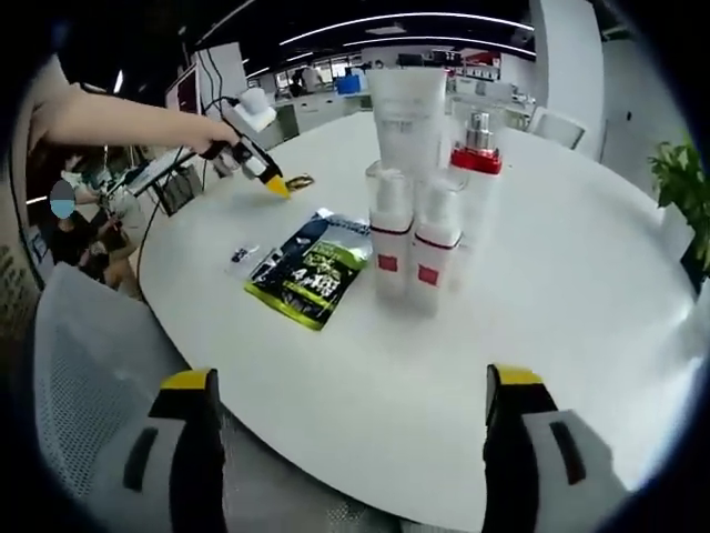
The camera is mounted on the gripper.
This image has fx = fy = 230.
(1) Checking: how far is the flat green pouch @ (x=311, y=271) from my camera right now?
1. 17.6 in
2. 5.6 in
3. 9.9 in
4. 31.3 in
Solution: 3. 9.9 in
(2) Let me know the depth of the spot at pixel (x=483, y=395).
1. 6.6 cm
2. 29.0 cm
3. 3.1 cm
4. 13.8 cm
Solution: 4. 13.8 cm
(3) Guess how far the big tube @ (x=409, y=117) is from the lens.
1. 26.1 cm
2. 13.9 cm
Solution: 2. 13.9 cm
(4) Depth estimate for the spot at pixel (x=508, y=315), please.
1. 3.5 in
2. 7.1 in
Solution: 2. 7.1 in
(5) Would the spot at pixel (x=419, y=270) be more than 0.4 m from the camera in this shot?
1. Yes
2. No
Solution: 2. No
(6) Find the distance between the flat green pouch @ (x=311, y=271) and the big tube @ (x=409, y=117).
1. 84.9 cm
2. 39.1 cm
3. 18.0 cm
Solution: 3. 18.0 cm
